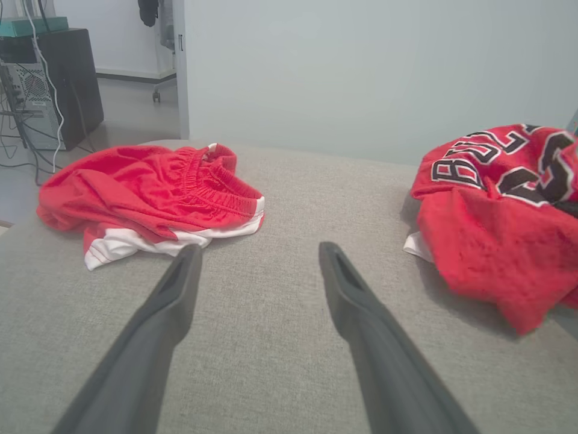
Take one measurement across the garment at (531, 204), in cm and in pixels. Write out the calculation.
Actual size ≈ 17.0 cm
Endpoints: (499, 127), (574, 307)
Apparent size = sqrt((574 - 499)^2 + (307 - 127)^2) = 195 px
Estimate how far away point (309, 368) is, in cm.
19.5
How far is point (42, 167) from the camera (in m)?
1.185
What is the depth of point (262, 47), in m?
0.685
